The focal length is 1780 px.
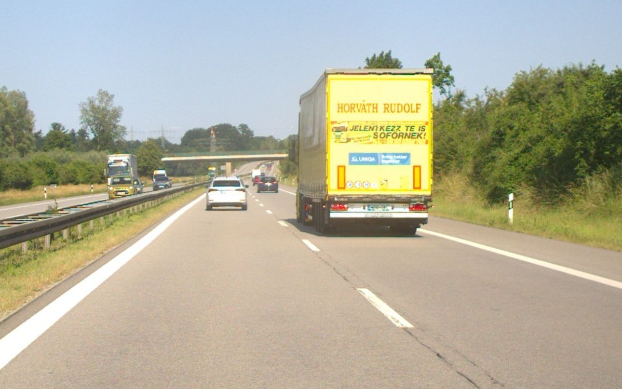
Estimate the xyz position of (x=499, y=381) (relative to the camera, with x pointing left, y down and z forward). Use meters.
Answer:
(-1.38, 1.36, 13.06)

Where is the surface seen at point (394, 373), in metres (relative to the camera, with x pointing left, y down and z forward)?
(-0.63, 1.34, 13.41)

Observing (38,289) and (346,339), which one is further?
(38,289)

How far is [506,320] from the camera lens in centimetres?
1841

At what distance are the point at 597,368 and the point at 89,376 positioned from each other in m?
3.99

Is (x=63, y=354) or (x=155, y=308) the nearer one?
(x=63, y=354)

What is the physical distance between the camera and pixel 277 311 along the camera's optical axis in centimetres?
1909

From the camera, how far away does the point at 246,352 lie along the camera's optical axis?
14.8 metres

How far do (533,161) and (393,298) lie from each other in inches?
1985

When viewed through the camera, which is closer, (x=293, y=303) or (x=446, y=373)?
(x=446, y=373)

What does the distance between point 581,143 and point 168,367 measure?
49681 millimetres

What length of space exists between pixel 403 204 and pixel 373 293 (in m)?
20.1

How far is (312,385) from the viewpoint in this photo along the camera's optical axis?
12.7 m

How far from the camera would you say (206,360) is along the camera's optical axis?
563 inches

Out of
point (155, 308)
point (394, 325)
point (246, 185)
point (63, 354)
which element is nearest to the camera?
point (63, 354)

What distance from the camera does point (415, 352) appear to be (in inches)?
590

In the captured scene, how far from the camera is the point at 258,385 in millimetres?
12727

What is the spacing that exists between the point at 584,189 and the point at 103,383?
1974 inches

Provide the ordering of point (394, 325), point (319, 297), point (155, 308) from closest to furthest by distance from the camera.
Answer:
point (394, 325) < point (155, 308) < point (319, 297)

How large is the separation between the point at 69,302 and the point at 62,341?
460cm

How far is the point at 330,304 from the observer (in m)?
20.4

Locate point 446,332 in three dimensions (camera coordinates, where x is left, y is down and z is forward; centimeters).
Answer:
(-127, 129, 1684)

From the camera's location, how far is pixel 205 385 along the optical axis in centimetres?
1268
